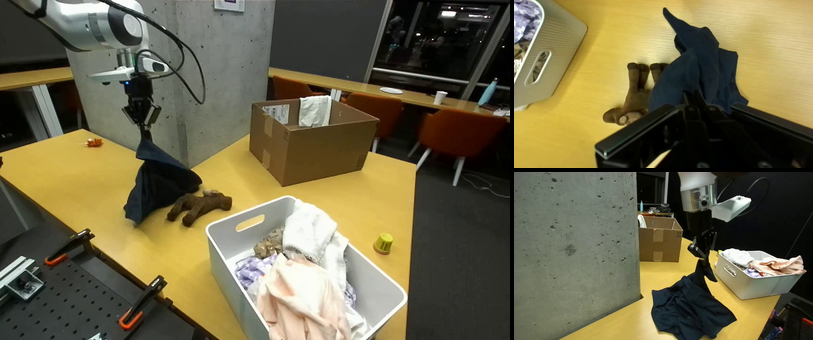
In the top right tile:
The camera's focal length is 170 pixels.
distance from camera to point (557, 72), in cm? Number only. 49.6
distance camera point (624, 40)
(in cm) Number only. 48.3
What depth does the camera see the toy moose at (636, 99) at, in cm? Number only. 44.4
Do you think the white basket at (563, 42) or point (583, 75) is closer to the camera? white basket at (563, 42)
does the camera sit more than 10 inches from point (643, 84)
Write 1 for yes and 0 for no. 1
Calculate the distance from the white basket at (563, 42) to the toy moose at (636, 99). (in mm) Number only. 237
